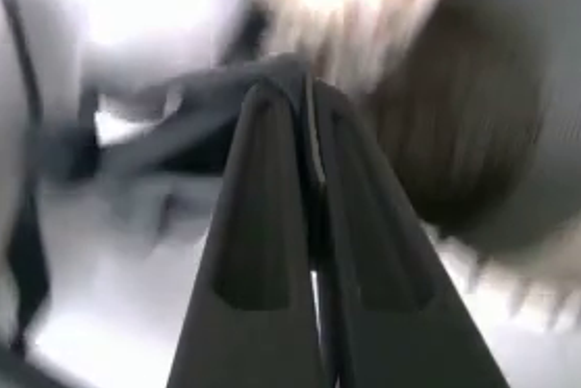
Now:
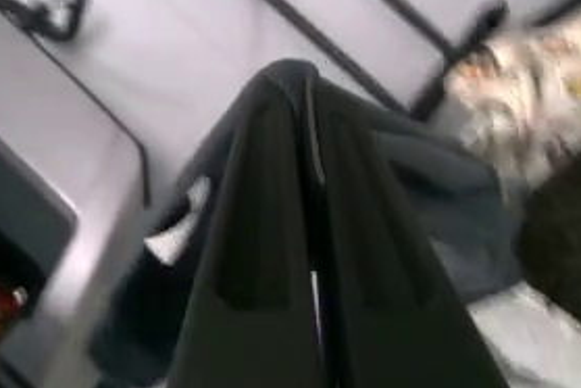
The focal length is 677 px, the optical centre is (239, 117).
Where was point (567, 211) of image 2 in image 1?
[445, 69]
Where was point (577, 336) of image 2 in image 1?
hidden
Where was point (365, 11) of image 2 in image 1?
out of view
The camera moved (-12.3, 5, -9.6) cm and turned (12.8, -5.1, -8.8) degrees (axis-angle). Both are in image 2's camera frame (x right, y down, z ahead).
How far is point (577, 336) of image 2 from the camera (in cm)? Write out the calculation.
Match in image 1: hidden, so can't triangulate
Depth ≈ 50.7 cm
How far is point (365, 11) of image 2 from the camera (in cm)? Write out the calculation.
Match in image 1: out of view, so can't triangulate
Depth ≈ 106.5 cm
